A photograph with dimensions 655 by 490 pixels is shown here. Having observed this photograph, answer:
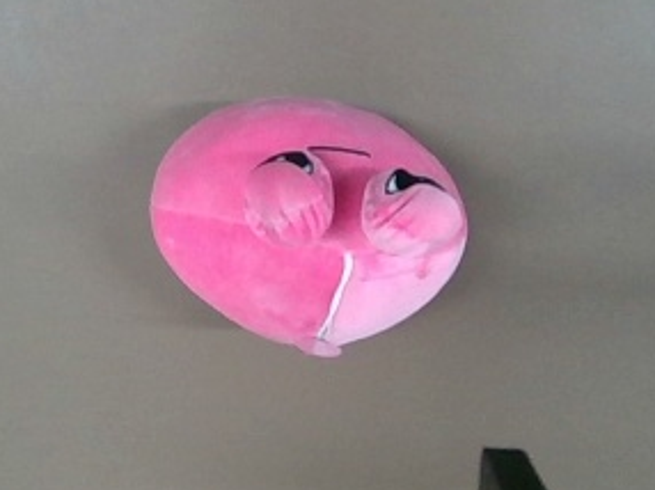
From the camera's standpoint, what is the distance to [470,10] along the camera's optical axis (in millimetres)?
605

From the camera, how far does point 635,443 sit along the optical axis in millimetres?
683

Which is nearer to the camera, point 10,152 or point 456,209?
point 456,209

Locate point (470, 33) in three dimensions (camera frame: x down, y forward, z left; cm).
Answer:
(-14.6, 60.8, -9.8)

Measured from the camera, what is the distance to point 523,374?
66.3cm

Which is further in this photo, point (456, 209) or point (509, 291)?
point (509, 291)

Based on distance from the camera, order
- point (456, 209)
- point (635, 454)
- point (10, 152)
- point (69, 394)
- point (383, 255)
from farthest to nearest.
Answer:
1. point (635, 454)
2. point (69, 394)
3. point (10, 152)
4. point (383, 255)
5. point (456, 209)

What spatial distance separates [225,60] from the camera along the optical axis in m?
0.595

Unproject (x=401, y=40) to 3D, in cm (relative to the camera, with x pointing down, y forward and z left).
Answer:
(-14.1, 60.4, -5.1)

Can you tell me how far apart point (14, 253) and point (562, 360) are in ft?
1.306

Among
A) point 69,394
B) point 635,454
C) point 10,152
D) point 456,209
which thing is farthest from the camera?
point 635,454

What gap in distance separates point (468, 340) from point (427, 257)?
17.5 centimetres

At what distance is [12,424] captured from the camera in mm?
633

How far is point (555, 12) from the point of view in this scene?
61.1 centimetres

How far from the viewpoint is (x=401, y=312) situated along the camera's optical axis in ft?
1.718

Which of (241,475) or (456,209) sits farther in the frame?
(241,475)

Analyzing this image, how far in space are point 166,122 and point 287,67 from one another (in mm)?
91

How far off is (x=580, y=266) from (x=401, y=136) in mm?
200

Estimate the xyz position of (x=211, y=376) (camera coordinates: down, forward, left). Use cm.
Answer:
(9.3, 64.1, 8.3)

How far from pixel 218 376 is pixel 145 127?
185 millimetres

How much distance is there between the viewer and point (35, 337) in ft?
2.039

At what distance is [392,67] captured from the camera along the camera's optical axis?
607 millimetres

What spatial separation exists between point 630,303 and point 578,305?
0.039m
